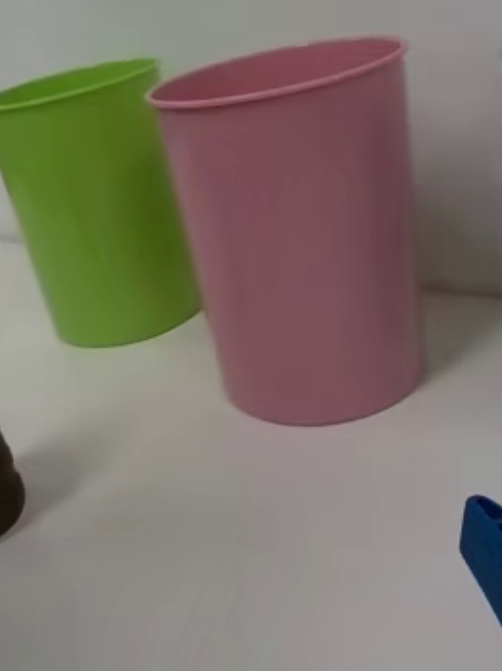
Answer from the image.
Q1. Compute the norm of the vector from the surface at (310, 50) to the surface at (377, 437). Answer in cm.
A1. The straight-line distance between the surface at (310, 50) and the surface at (377, 437) is 27.2 cm.

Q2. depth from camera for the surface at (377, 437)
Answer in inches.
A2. The camera sees the surface at (377, 437) at a depth of 19.3 in.

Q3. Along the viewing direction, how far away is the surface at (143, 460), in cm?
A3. In camera coordinates, the surface at (143, 460) has a depth of 50.7 cm.

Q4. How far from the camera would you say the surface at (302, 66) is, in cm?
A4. Looking through the camera, the surface at (302, 66) is about 53.9 cm away.

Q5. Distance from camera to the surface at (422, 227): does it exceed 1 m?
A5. No.

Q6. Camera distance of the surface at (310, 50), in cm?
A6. Relative to the camera, the surface at (310, 50) sits at a depth of 53.4 cm.

